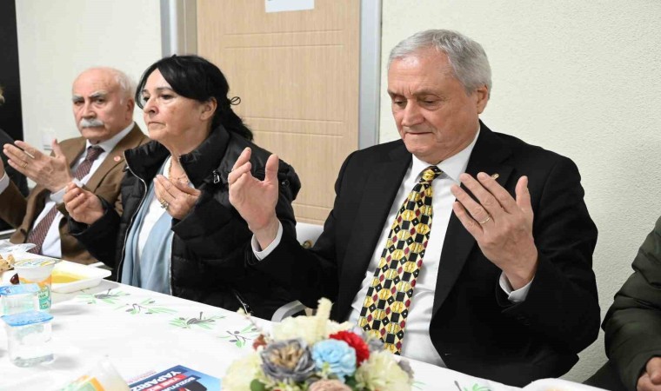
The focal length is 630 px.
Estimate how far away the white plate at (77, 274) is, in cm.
181.4
